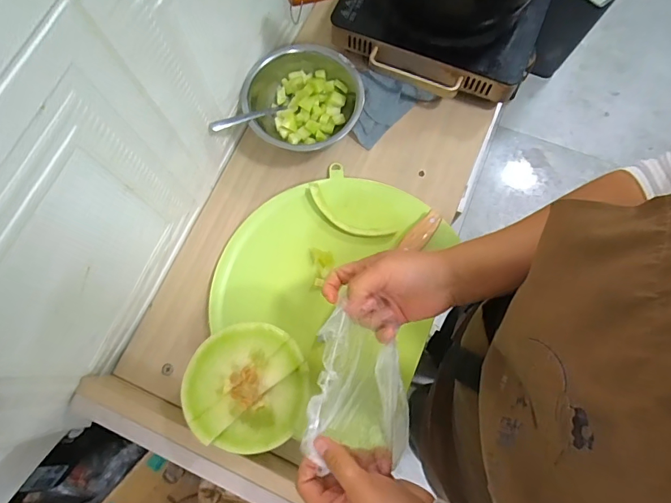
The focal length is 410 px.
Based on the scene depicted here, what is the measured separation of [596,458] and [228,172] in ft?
1.788

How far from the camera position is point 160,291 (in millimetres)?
568

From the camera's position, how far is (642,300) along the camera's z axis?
0.697 feet

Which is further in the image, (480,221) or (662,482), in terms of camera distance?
(480,221)

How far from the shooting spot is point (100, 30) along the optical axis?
327mm

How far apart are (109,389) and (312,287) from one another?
0.266m

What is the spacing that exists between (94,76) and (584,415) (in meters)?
0.416

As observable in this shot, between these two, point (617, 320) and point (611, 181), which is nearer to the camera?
point (617, 320)

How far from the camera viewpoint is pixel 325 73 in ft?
2.036

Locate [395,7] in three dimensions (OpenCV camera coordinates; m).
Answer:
(0.083, -0.339, 0.575)

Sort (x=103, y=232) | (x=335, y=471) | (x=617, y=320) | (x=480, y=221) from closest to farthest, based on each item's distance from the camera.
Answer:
(x=617, y=320), (x=335, y=471), (x=103, y=232), (x=480, y=221)

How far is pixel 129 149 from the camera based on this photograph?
0.411m

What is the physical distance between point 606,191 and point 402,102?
1.132 ft

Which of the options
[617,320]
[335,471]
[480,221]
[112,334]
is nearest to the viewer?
[617,320]

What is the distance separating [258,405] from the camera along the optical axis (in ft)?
1.482

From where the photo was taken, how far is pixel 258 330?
1.508ft

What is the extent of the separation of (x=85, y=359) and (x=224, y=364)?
0.167 metres

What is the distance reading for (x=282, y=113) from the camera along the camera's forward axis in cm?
60.8

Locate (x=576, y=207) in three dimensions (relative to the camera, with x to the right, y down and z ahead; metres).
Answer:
(0.158, -0.029, 0.273)

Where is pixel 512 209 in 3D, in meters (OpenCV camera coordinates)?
(0.627, -0.148, 1.472)

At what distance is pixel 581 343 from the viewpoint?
22.6 centimetres

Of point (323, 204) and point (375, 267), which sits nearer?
point (375, 267)

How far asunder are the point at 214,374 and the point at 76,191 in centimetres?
22.8
